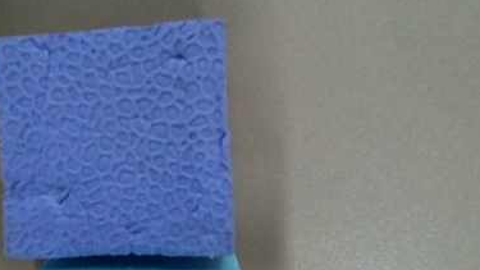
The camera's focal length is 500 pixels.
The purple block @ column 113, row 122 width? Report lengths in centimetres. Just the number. 6.0
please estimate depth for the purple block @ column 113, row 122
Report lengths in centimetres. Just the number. 12.6
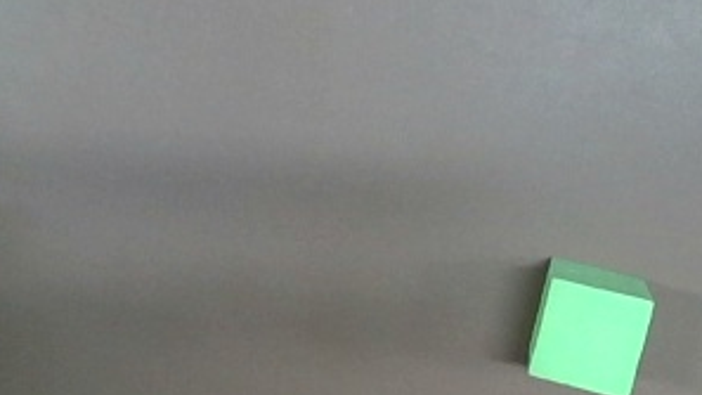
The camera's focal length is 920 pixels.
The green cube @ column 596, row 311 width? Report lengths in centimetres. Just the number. 6.0
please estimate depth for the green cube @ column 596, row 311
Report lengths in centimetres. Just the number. 52.0
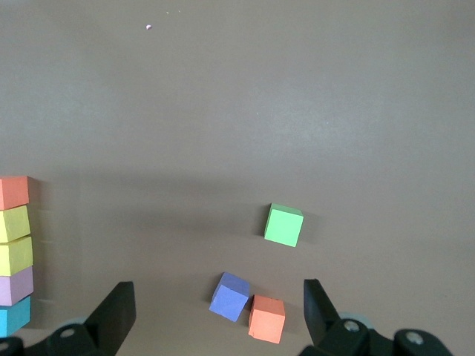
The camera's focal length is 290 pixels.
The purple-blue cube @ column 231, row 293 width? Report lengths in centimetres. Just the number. 6.1
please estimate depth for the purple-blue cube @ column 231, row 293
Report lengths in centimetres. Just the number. 54.8
